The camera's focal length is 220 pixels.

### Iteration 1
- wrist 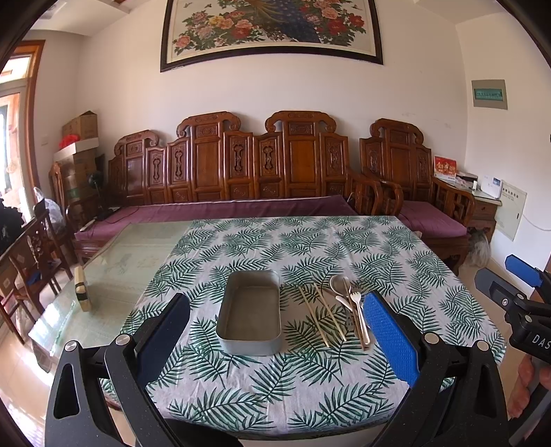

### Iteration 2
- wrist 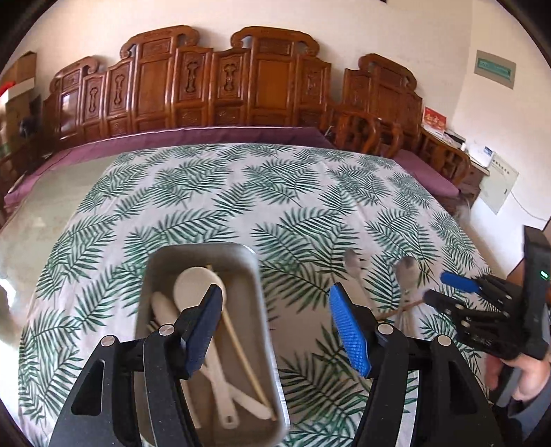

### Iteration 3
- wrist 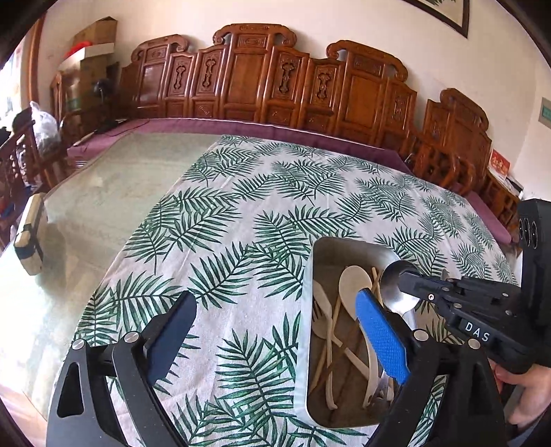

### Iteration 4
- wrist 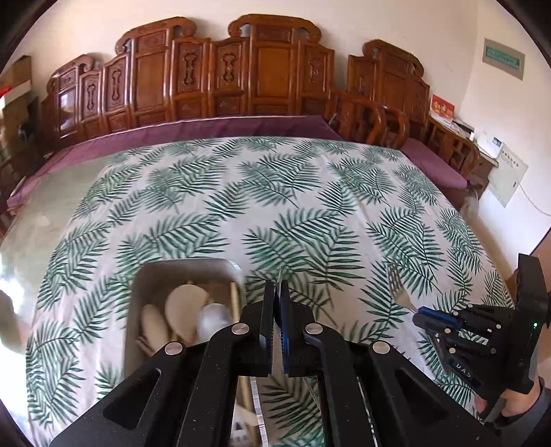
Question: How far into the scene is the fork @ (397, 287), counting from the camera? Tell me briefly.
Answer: Roughly 271 mm from the viewpoint.

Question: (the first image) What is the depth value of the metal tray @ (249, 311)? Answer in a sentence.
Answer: Its depth is about 461 mm.

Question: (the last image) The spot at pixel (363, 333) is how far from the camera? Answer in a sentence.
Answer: The depth is 221 mm.

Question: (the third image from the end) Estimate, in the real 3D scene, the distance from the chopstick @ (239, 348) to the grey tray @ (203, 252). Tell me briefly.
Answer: Roughly 114 mm in a straight line.

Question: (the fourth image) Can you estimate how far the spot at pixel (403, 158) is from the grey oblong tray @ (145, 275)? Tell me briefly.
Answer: 786 mm or so.

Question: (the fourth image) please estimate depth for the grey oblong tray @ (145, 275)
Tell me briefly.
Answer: Close to 201 mm.

